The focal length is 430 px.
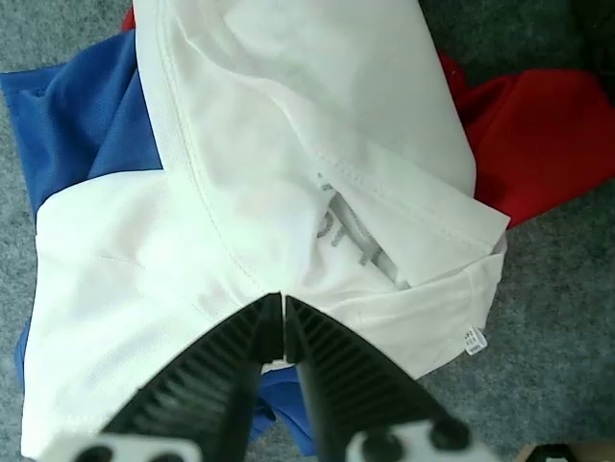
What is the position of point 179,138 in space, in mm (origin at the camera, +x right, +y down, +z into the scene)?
(-54, -40, 184)

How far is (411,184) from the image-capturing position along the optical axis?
0.17 meters

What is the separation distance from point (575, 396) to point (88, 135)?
10.85 inches

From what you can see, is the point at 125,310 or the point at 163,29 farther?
the point at 125,310

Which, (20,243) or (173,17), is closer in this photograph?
(173,17)

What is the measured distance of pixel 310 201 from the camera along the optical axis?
17.6cm

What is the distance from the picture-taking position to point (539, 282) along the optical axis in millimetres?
220

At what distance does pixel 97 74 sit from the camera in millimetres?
193

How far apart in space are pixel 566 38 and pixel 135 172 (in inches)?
7.91

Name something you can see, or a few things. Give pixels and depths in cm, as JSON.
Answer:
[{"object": "blue shirt", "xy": [87, 125], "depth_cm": 19.9}, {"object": "white shirt", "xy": [288, 192], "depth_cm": 17.8}]

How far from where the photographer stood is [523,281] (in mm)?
221

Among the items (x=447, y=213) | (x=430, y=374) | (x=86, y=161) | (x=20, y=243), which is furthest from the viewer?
(x=20, y=243)

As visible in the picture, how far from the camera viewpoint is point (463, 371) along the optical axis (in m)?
0.23

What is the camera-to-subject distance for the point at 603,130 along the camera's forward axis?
0.610ft

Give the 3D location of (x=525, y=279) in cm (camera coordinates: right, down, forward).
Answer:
(11.1, 2.4, 22.1)

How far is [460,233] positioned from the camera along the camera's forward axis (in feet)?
0.57

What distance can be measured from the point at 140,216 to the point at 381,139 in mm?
111

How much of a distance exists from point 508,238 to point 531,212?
0.03 metres
